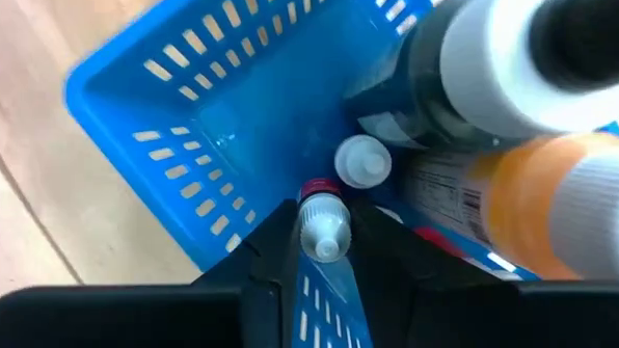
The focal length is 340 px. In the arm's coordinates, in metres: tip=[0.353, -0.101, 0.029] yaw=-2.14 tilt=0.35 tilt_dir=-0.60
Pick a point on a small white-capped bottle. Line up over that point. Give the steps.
Small white-capped bottle: at (325, 226)
Spot straight below the gripper: (330, 217)
Error right in the image ≈ -0.003 m
Error up in the image ≈ 0.001 m
Image right, in the arm's axes = (cos(yaw), sin(yaw)) = (cos(-2.14), sin(-2.14)) = (-0.539, -0.842)
Image up, in the arm's axes = (-sin(yaw), cos(yaw)) = (0.842, -0.539)
Move = error right * image right + error up * image up = -0.003 * (-0.539, -0.842) + 0.001 * (0.842, -0.539) = (0.002, 0.002) m
New position = tip + move = (0.353, -0.101) + (0.002, 0.002) = (0.355, -0.099) m
Length of the move = sqrt(0.002^2 + 0.002^2) = 0.003 m
Lined up to begin with (within 0.02 m)? 0.003 < 0.02, so yes
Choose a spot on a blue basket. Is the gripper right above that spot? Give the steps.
Blue basket: at (176, 139)
Spot straight below the gripper: (330, 217)
Error right in the image ≈ -0.053 m
Error up in the image ≈ 0.025 m
Image right, in the arm's axes = (cos(yaw), sin(yaw)) = (cos(-2.14), sin(-2.14)) = (-0.539, -0.842)
Image up, in the arm's axes = (-sin(yaw), cos(yaw)) = (0.842, -0.539)
Move = error right * image right + error up * image up = -0.053 * (-0.539, -0.842) + 0.025 * (0.842, -0.539) = (0.050, 0.031) m
New position = tip + move = (0.353, -0.101) + (0.050, 0.031) = (0.403, -0.070) m
Length of the move = sqrt(0.050^2 + 0.031^2) = 0.059 m
Lined up (within 0.02 m)? 0.059 >= 0.02, so no
